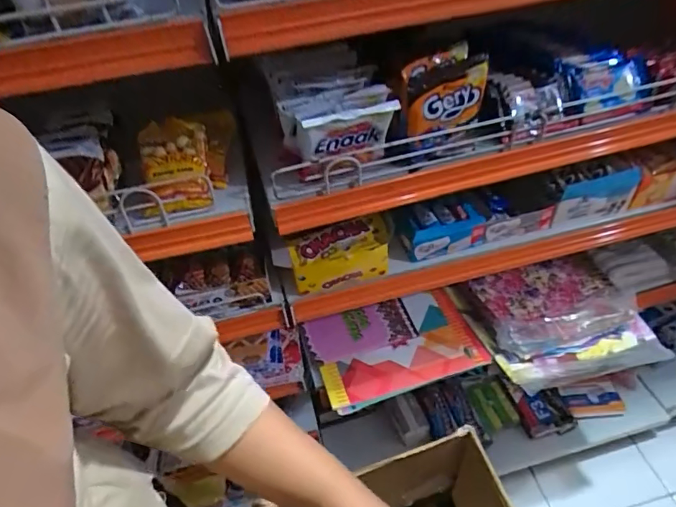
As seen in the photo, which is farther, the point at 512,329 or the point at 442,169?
the point at 512,329

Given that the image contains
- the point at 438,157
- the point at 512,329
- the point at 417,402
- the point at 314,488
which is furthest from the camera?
the point at 417,402

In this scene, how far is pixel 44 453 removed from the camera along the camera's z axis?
20.1cm

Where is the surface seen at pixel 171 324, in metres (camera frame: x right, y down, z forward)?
(-0.122, 0.052, 0.334)

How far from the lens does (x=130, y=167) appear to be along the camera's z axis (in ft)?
1.955

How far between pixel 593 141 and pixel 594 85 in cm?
7.0

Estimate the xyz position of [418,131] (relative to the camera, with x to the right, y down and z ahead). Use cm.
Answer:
(9.4, -14.3, 53.8)

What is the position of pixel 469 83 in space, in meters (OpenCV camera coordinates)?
(0.145, -0.186, 0.502)

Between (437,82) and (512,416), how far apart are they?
0.974 m

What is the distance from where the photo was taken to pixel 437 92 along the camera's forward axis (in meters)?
0.501

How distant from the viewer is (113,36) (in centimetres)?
39.6

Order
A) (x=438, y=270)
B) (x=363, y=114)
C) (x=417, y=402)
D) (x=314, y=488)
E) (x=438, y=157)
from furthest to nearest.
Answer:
(x=417, y=402) > (x=438, y=270) > (x=438, y=157) > (x=363, y=114) > (x=314, y=488)

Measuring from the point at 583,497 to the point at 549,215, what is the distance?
84.8cm

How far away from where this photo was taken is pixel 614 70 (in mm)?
589

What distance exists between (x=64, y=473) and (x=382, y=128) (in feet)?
1.362

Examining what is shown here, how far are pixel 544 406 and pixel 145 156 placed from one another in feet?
3.643

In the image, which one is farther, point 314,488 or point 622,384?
point 622,384

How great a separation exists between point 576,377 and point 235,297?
0.594m

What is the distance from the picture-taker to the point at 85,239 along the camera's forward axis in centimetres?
24.8

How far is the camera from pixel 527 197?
0.790 m

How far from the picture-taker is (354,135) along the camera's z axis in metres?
0.499

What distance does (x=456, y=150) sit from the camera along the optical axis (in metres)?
0.564

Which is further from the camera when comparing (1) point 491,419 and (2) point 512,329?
(1) point 491,419
